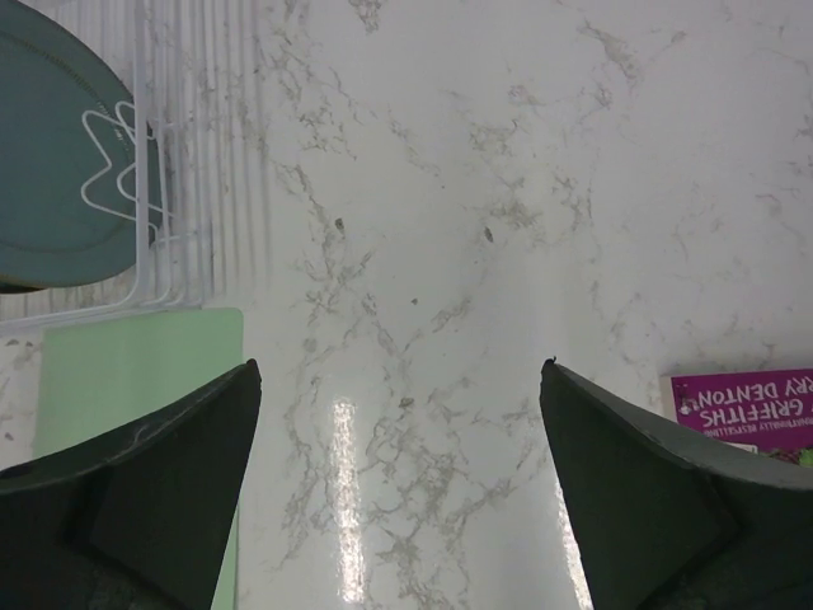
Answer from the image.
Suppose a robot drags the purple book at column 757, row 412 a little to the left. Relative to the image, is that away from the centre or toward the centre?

toward the centre

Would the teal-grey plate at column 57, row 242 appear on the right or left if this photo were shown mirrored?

right

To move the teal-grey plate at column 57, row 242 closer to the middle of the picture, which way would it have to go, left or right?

right

